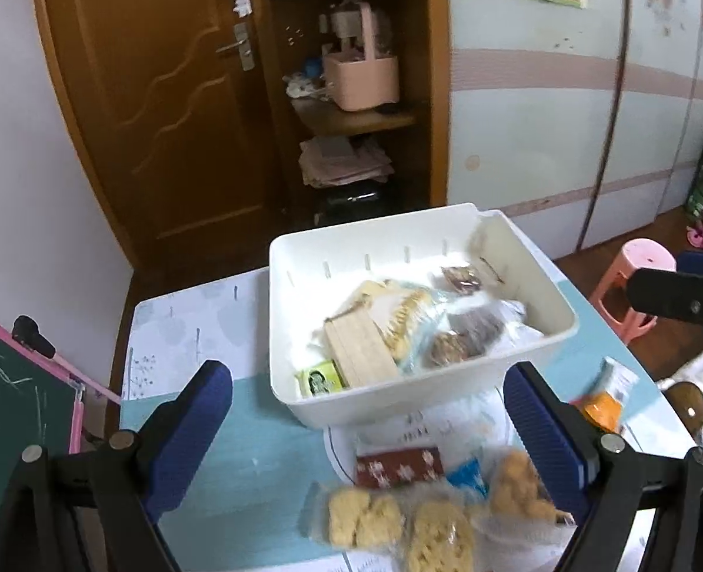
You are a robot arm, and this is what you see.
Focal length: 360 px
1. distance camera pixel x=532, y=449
~8.7cm.
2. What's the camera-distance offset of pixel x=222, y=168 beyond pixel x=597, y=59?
~61.6cm.
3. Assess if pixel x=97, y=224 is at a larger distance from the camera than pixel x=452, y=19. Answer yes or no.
Yes.
